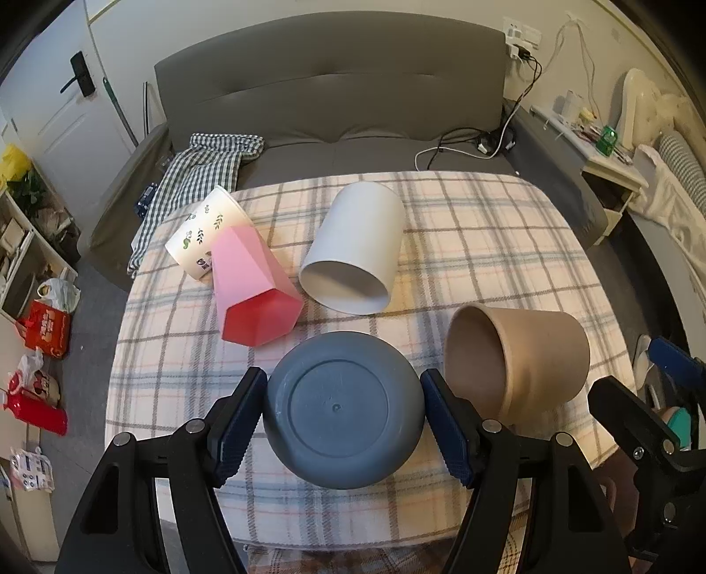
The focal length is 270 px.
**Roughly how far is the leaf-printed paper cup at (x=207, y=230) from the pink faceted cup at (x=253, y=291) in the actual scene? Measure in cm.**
10.1 centimetres

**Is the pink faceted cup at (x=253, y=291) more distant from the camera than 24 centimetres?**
No

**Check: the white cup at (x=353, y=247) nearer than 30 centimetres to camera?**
Yes

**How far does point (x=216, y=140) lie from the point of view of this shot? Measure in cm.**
68.8 centimetres

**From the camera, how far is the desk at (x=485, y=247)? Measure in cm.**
25.7 centimetres

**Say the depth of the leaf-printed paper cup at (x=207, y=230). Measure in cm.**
22.2 centimetres

